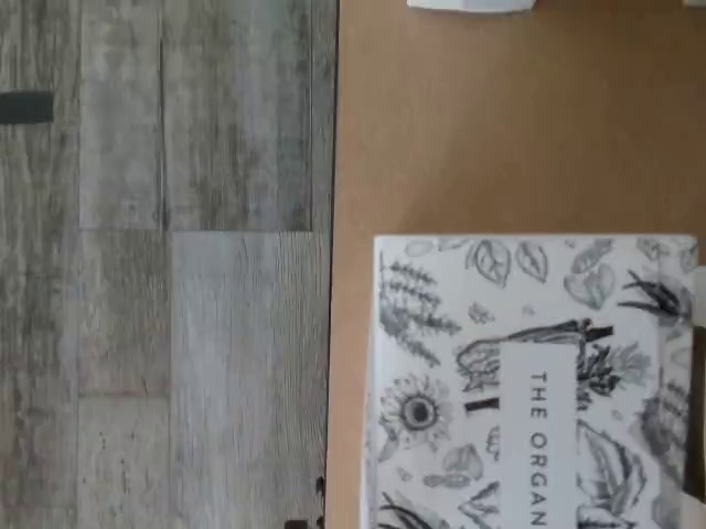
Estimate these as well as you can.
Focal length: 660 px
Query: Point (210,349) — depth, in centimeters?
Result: Its depth is about 38.9 centimeters.
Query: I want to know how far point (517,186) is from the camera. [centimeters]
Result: Estimated at 31.3 centimeters.
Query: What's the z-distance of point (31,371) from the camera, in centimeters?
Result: 39.0 centimeters from the camera.
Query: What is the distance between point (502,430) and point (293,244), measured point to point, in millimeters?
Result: Roughly 274 millimeters in a straight line.
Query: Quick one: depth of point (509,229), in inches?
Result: 12.3 inches, roughly.
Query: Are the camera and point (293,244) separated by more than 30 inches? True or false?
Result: False
